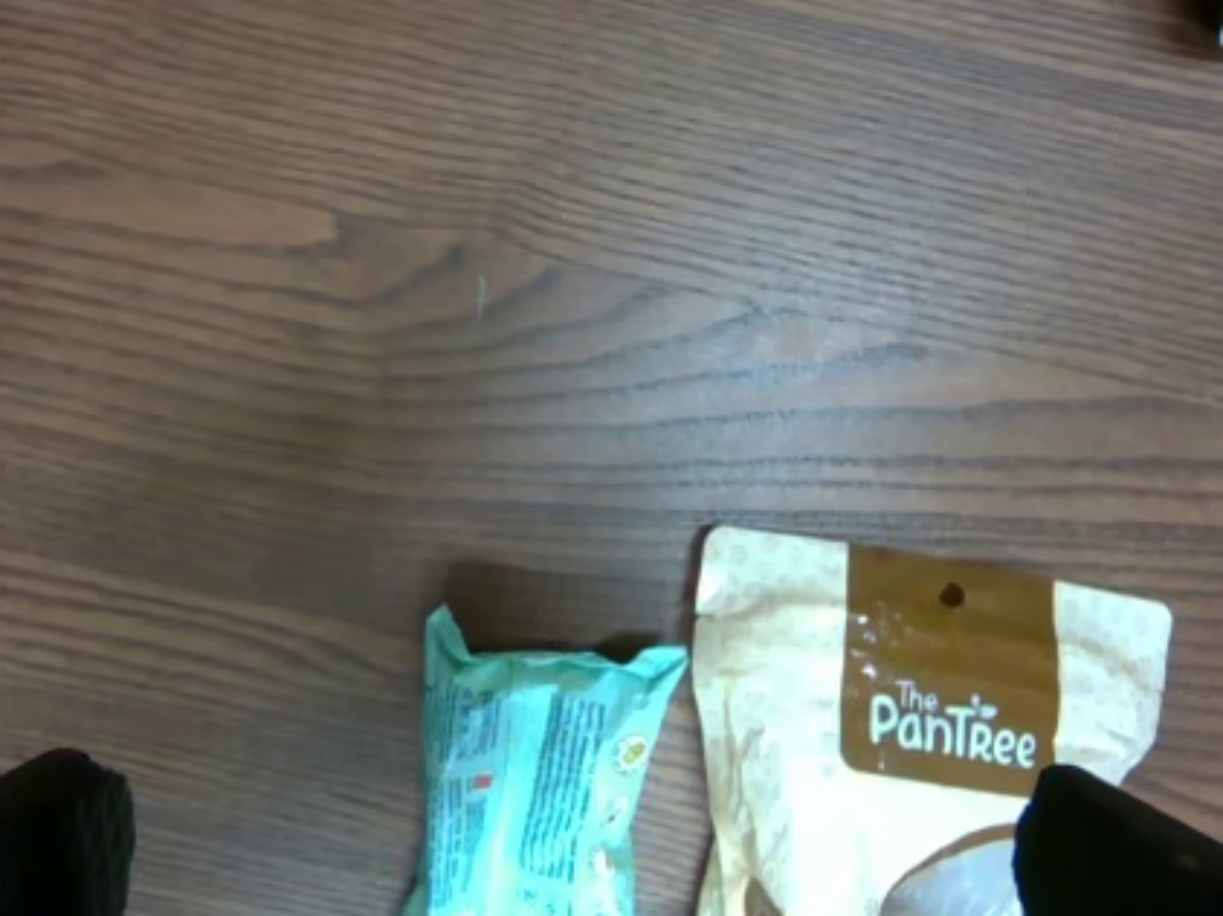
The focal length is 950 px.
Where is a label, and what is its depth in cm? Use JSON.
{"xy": [952, 633], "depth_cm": 28.1}
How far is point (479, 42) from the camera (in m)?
0.284
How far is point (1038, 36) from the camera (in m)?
0.287
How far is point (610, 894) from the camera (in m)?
0.279
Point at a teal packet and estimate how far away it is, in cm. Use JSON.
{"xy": [540, 720], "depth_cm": 26.7}
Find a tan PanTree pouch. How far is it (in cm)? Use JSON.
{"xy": [905, 676], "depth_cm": 27.4}
